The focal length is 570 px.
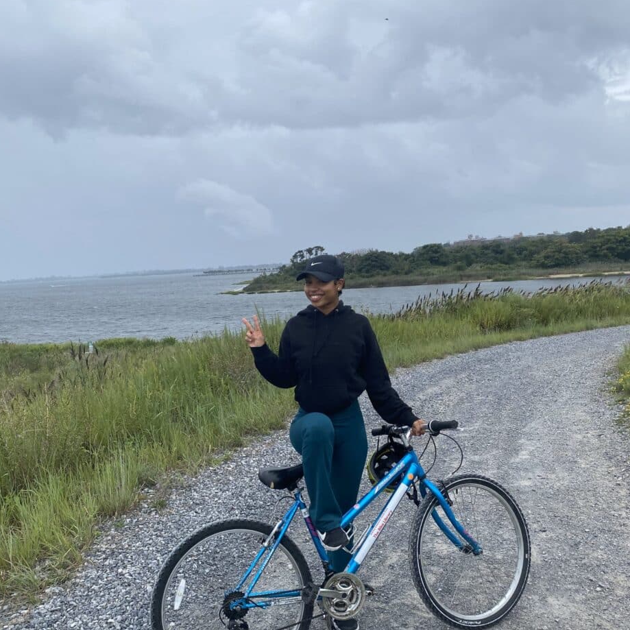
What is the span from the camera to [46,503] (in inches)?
166

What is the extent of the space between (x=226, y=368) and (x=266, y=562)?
623cm

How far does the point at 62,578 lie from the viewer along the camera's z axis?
351 cm

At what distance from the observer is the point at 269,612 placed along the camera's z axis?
276cm

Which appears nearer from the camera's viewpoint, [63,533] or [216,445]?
[63,533]

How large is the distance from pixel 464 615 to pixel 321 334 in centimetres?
169

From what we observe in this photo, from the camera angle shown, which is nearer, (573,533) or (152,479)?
(573,533)

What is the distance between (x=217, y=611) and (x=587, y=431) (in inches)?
207

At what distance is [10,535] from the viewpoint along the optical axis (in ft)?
12.2

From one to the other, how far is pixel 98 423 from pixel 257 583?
3.88 meters

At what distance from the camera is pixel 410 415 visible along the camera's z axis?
9.94 feet

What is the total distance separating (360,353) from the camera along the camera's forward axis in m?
3.00

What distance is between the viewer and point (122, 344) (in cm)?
2834

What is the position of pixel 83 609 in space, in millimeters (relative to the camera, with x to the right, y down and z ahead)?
(-1322, 1688, 3204)

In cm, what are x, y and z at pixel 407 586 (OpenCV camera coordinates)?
(57, 167, 349)

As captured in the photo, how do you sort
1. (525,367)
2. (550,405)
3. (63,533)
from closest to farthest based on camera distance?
(63,533)
(550,405)
(525,367)

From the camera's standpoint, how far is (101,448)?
5.60 meters

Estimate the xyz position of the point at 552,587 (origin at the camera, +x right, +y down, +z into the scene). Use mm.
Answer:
(1405, 1615, 3381)

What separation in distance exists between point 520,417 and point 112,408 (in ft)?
16.5

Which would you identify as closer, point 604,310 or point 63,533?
point 63,533

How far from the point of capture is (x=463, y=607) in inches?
124

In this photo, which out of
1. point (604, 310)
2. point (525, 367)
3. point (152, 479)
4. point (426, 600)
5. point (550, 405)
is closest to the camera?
point (426, 600)

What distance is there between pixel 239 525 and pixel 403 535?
1930 mm
